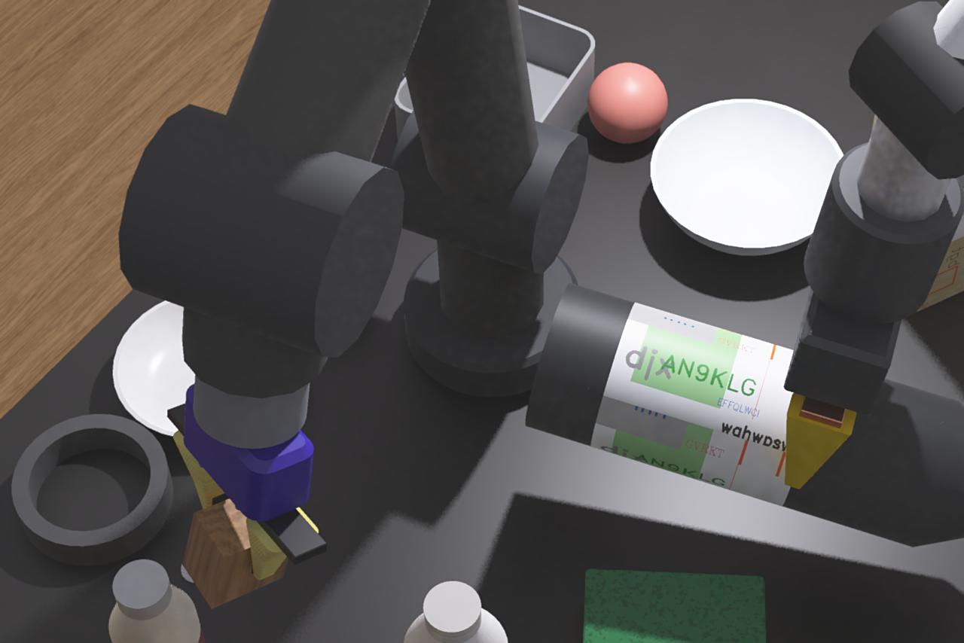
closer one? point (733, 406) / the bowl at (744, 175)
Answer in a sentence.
Point (733, 406) is the nearer one.
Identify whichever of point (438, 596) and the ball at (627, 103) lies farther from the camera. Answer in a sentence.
That's the ball at (627, 103).
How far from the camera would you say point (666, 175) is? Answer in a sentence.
Its depth is about 1.40 m.
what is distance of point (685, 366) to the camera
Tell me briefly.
1.14 m from the camera.
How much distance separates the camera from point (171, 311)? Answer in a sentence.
The camera is 1.35 m from point (171, 311).
